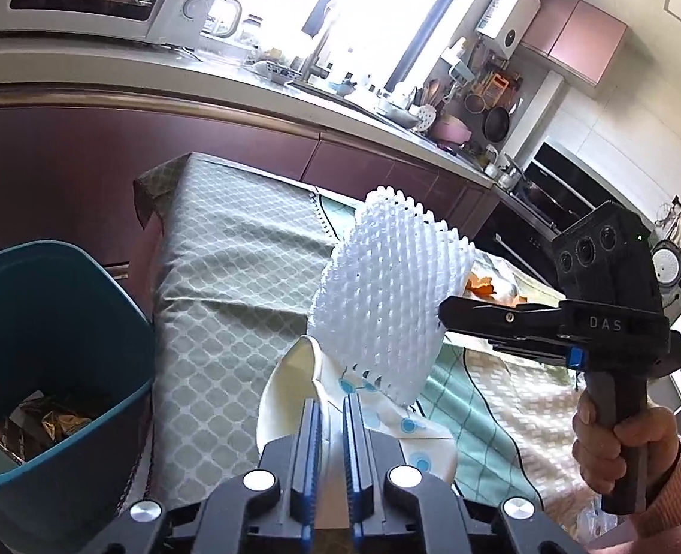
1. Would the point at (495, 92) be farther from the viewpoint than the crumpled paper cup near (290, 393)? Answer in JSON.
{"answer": true}
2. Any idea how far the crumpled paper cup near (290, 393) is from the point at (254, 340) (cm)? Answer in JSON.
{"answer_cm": 8.6}
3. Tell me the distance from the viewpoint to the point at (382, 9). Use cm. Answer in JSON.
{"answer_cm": 143.3}
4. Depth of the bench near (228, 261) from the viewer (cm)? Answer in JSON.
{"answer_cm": 26.7}
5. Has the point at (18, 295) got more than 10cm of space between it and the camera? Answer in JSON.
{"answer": true}
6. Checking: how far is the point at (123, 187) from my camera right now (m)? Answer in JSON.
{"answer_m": 0.507}
